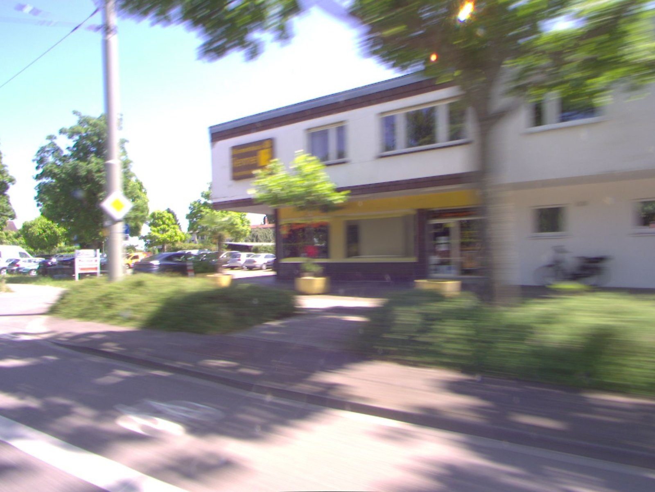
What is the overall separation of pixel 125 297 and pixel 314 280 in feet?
17.8

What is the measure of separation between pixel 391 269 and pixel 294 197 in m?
5.69

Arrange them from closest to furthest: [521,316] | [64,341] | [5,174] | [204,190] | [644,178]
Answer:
1. [521,316]
2. [64,341]
3. [644,178]
4. [5,174]
5. [204,190]

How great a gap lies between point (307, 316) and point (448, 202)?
26.7 feet

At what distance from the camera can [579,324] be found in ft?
16.0

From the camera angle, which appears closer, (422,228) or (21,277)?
(422,228)

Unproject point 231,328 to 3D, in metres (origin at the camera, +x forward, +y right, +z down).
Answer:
(7.57, -1.82, 1.50)

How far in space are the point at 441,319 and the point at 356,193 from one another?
967cm

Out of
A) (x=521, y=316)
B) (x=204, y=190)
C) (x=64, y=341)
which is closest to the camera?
(x=521, y=316)

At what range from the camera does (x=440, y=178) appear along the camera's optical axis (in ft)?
42.4

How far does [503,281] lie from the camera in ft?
19.1

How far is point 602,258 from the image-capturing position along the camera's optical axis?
1201 centimetres

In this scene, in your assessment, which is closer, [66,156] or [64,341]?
[64,341]

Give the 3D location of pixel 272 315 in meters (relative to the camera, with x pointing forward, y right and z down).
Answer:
(8.43, -1.16, 1.42)

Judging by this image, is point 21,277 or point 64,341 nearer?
point 64,341

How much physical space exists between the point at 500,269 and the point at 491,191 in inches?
43.5

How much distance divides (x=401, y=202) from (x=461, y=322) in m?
10.9

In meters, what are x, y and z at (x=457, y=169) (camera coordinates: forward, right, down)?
(12.64, 4.07, -2.30)

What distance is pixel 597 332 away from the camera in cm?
448

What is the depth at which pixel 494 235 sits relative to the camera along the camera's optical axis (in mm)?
5875

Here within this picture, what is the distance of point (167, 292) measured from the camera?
352 inches

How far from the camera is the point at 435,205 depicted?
49.3ft

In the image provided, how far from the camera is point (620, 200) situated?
11.9m
